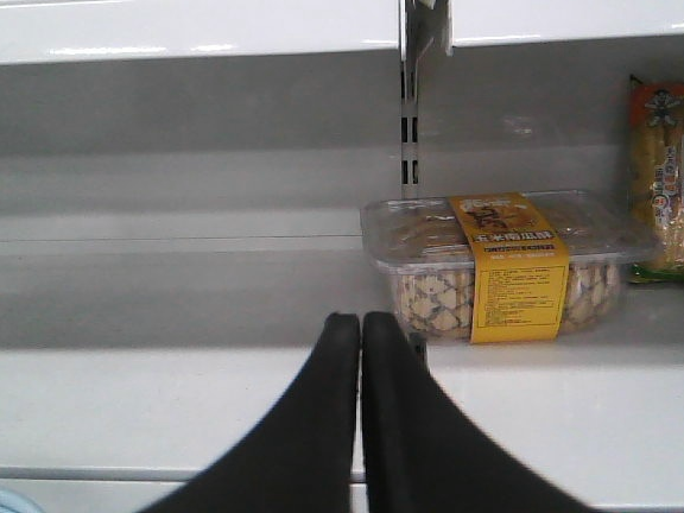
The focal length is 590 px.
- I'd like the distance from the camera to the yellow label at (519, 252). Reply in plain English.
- Close to 46.7 centimeters.
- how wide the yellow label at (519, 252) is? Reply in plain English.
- 7.3 centimeters
